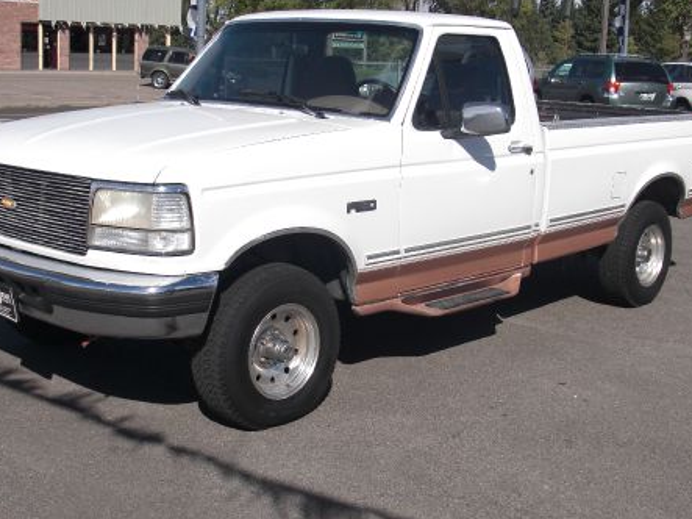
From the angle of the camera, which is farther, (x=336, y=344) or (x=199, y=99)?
(x=199, y=99)

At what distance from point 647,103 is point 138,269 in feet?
73.8

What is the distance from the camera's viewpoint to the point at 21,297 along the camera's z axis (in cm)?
494

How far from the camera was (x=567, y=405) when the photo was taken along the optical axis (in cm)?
570

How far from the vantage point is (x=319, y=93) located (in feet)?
19.6

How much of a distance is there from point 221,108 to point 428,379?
6.54 ft

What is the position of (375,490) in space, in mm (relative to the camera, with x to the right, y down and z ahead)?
(130, 1007, 4511)

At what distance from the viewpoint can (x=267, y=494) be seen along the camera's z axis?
442 cm

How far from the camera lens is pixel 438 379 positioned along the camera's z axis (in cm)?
608

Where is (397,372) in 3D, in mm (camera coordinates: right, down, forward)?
(308, 676, 6175)

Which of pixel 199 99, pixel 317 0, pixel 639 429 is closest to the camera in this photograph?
pixel 639 429

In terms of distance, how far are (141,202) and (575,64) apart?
22.9 m

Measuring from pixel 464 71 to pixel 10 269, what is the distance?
2.90 metres

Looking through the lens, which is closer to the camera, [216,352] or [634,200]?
[216,352]

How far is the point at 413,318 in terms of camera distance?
749cm

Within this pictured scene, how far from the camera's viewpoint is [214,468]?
4.68 metres

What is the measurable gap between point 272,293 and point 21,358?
200cm

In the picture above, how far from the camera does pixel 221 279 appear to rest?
5.01 meters

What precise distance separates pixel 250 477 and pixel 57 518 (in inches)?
34.2

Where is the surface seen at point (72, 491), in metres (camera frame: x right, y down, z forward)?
(-1.16, 0.99, 4.38)

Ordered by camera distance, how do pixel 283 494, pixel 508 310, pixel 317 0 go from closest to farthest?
pixel 283 494, pixel 508 310, pixel 317 0

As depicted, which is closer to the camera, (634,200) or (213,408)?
(213,408)

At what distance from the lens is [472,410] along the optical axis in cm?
556
